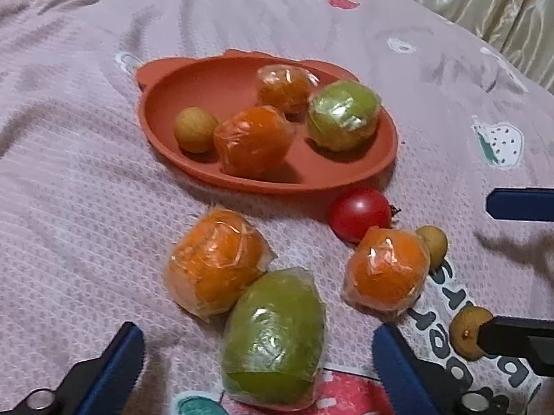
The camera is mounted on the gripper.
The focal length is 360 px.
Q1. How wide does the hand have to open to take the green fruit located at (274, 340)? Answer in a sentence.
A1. It measures about 3.4 cm.

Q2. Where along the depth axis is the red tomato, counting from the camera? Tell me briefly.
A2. 17.7 cm.

